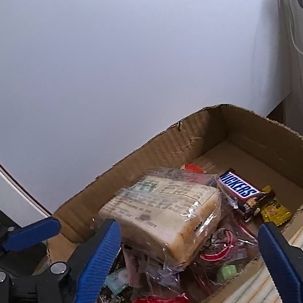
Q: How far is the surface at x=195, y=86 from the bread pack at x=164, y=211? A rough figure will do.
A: I get 24 centimetres.
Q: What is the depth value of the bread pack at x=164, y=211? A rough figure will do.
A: That's 17 centimetres.
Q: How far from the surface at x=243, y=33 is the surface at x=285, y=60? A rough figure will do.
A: Around 18 centimetres, point to point.
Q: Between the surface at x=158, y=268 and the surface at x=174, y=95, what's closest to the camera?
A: That would be the surface at x=158, y=268.
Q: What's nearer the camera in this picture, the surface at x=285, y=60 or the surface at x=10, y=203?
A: The surface at x=10, y=203, by the look of it.
